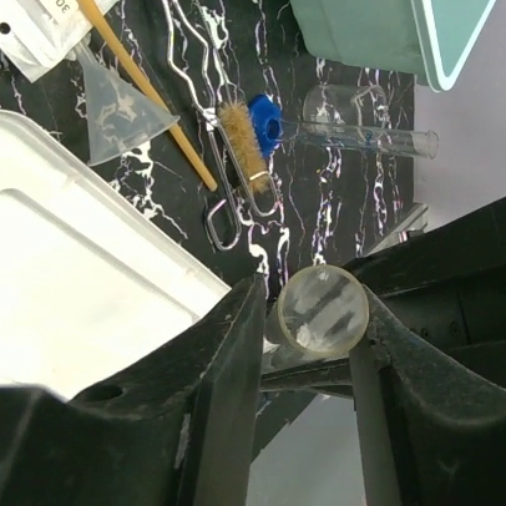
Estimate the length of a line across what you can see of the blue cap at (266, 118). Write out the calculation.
True size ≈ 4.9 cm
Edges: (259, 95), (275, 147)
Size in the image = √((275 − 259)² + (147 − 95)²) = 54 px
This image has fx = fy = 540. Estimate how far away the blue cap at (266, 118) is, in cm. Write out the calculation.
Distance from the camera = focal length × true size / size in the image = 540 × 4.9 / 54 = 49.0 cm
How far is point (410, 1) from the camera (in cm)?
40.2
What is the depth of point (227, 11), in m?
0.431
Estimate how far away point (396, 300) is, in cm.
21.6
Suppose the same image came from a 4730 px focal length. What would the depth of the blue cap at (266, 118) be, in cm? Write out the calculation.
Distance from the camera = focal length × true size / size in the image = 4730 × 4.9 / 54 = 429.2 cm
